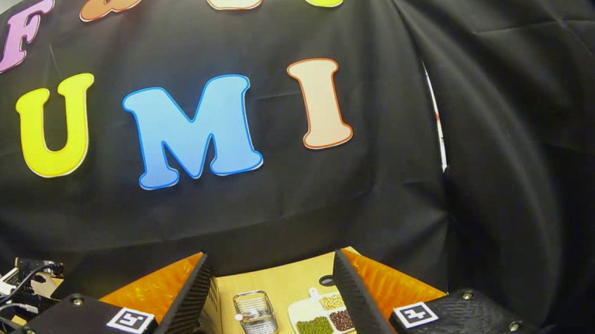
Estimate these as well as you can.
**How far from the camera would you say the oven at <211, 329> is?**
35.5cm

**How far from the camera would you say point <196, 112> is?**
59.3cm

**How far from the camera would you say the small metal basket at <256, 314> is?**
44.6cm

